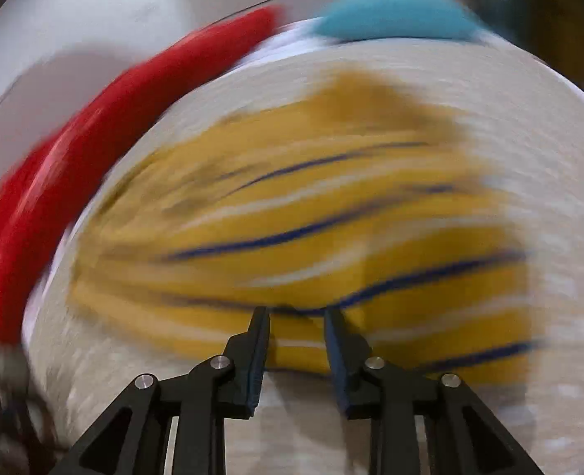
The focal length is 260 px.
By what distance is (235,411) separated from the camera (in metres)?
0.063

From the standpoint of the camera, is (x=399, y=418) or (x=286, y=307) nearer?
(x=399, y=418)

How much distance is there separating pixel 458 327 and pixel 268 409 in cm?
10.7

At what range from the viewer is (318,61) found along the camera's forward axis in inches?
15.38

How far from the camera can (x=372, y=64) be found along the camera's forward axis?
12.85 inches

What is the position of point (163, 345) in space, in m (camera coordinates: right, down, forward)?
(-0.092, 0.076, 0.153)

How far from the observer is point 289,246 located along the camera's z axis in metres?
0.140

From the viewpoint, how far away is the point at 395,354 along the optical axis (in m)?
0.097

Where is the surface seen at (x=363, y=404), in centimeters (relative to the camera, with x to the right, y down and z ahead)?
(2.1, 4.9, 6.0)

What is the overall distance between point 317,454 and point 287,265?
0.106 metres

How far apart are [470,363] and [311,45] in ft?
2.435

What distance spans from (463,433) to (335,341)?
57 millimetres

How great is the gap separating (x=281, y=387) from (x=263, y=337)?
0.050 metres

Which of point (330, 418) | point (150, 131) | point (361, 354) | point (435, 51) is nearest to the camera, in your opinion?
point (361, 354)

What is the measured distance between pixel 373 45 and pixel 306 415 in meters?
0.588

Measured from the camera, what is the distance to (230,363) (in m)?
0.074

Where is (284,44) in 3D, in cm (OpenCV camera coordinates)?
(-2.9, -64.6, 66.6)

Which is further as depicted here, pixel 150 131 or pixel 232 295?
pixel 150 131

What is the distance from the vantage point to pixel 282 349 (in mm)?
117

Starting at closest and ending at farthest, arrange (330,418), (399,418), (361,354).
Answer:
(399,418)
(361,354)
(330,418)

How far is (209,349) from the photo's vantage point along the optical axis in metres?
0.134

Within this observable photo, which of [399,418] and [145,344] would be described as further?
[145,344]

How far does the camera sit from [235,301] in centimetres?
14.3
